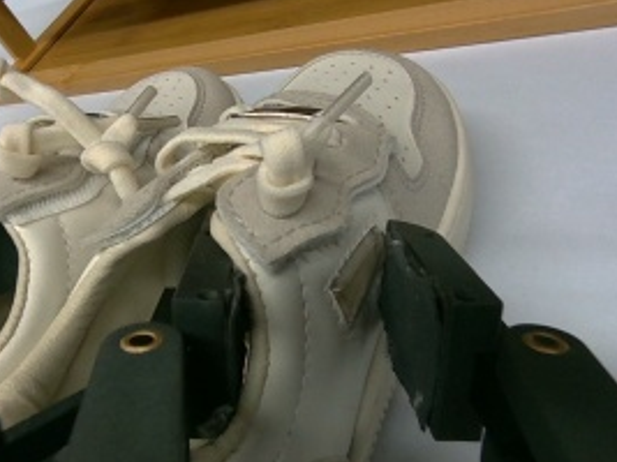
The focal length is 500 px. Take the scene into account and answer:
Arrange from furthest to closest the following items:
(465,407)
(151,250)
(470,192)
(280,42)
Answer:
(280,42) → (470,192) → (151,250) → (465,407)

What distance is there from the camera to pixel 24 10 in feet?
1.446

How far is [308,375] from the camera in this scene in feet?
0.269

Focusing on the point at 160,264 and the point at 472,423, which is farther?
the point at 160,264

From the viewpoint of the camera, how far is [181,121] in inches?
5.77

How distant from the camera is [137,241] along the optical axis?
0.091 metres

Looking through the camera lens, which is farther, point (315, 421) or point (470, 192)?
point (470, 192)

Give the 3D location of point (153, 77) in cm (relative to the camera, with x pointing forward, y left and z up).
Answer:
(17.9, 5.6, 5.6)

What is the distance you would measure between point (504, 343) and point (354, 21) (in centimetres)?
19.4

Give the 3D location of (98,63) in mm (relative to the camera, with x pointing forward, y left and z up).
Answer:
(294, 127, 102)

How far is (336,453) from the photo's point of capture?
8.8 centimetres

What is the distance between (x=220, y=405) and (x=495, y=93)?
0.156 meters

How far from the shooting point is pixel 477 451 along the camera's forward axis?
114 mm

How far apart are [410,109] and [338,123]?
0.031 metres

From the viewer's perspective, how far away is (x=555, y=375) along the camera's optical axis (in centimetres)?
6.3

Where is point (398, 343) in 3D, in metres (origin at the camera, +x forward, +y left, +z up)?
(0.086, -0.015, -0.019)

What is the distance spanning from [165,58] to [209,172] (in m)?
0.202

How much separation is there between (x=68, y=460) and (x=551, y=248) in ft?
0.424

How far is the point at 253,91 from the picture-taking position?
236 mm

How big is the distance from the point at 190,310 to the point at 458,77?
163 millimetres

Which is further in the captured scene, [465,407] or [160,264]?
[160,264]

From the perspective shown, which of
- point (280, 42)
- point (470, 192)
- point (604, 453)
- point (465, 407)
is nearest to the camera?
point (604, 453)

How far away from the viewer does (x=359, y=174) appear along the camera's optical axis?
0.097 m
